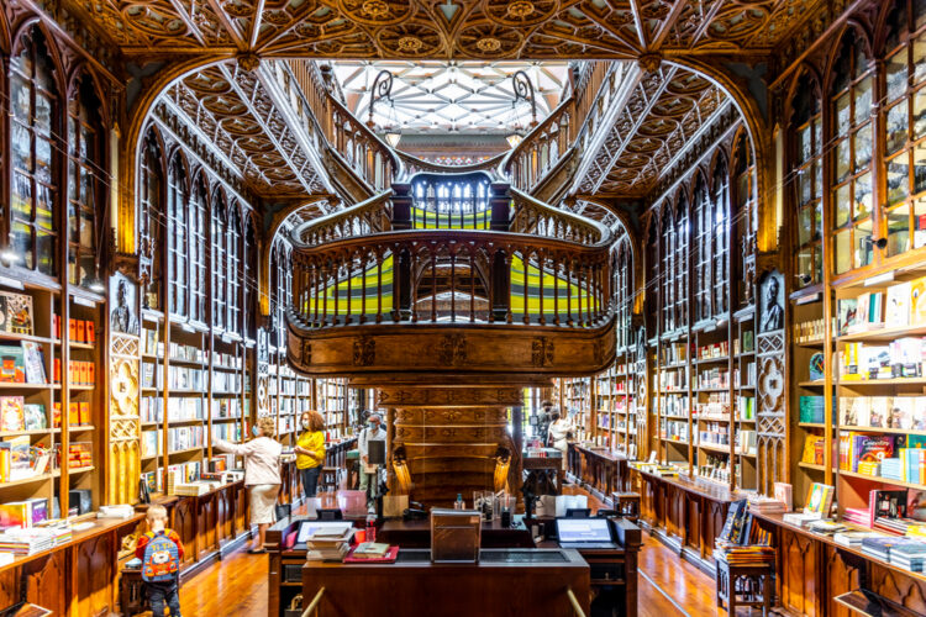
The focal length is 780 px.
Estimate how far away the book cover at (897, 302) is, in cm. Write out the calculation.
Opposite edges: (897, 284), (897, 327)
Physical size ≈ 24.5 cm
Apparent size = 327 - 284 = 43 px
Depth = focal length * physical size / apparent size = 780 * 24.5 / 43 = 444.4 cm
